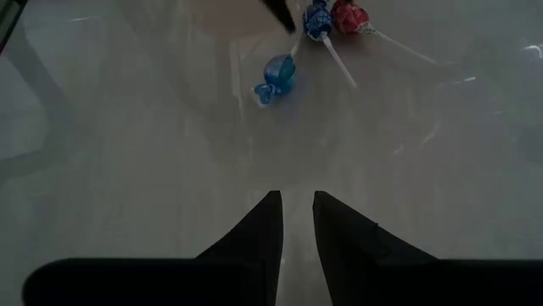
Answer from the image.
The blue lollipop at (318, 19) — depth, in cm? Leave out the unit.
18.0
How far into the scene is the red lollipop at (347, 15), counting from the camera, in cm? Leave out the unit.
17.9
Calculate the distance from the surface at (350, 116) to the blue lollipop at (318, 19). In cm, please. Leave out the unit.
7.0
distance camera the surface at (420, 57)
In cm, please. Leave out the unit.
17.1
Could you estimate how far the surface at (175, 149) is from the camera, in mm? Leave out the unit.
169
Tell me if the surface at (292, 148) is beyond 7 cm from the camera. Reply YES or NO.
YES
